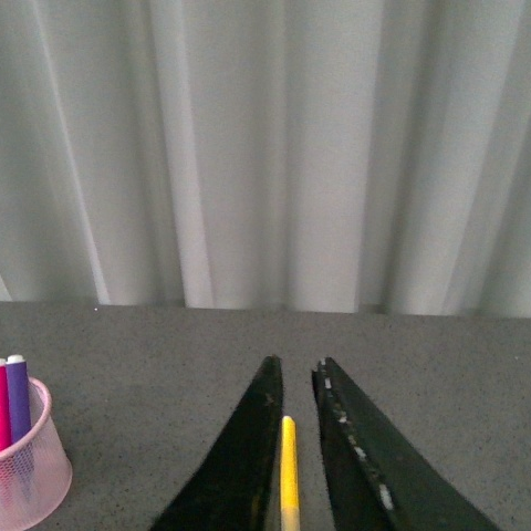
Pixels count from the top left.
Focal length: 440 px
Compute the distance from the fingertips to the pink cup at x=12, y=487.
1: 0.153 m
2: 0.071 m
3: 0.330 m
4: 0.714 m
Answer: 3
